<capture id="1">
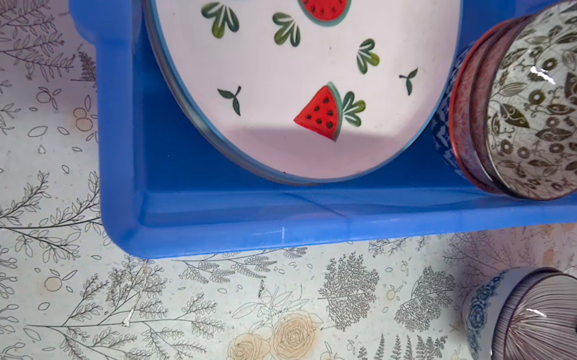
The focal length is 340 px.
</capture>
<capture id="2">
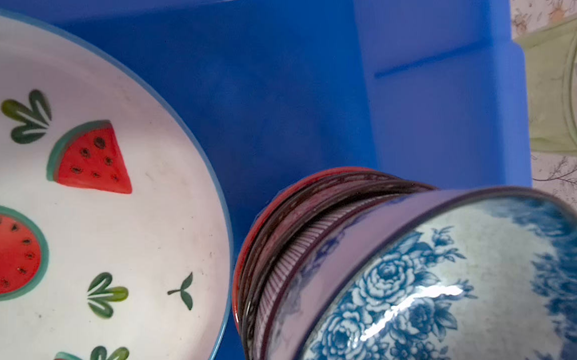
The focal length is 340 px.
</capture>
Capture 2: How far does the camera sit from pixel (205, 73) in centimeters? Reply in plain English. 19.8 cm.
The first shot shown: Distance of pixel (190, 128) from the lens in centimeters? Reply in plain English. 22.1 cm.
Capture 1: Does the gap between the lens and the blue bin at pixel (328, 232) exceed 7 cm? Yep.
